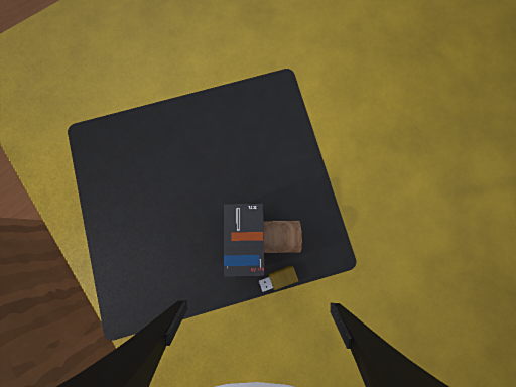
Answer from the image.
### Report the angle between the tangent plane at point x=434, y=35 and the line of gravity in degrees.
90

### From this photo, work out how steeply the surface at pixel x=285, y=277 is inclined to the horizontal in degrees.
0

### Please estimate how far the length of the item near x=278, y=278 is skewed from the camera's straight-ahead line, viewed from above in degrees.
70

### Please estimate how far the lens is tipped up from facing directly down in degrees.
9

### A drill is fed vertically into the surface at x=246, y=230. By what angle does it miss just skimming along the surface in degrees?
90

